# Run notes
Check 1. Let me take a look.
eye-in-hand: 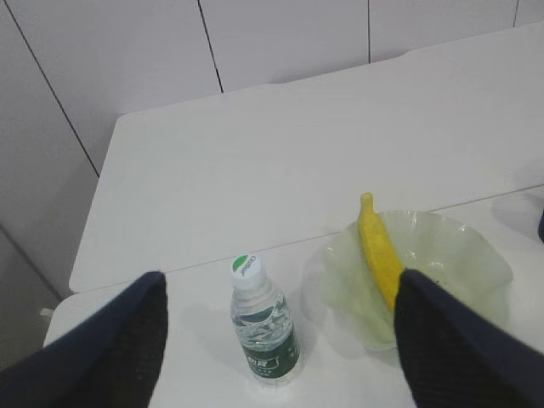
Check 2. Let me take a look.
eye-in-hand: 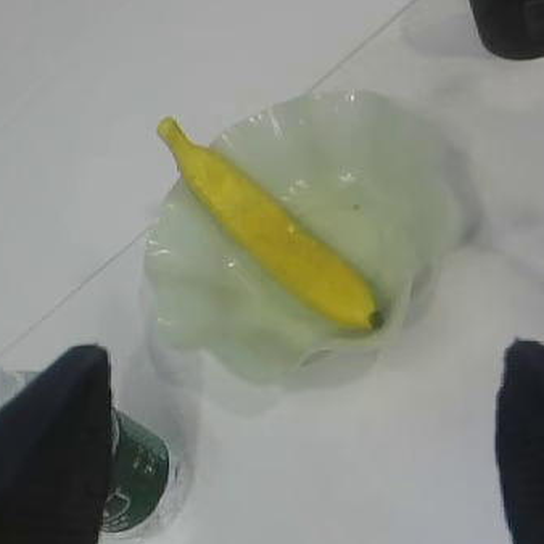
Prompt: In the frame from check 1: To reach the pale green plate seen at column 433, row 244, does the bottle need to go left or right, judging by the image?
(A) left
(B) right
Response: (B) right

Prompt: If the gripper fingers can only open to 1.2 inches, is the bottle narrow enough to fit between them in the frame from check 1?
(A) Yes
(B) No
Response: (B) No

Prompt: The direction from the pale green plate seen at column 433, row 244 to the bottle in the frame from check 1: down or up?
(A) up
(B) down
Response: (B) down

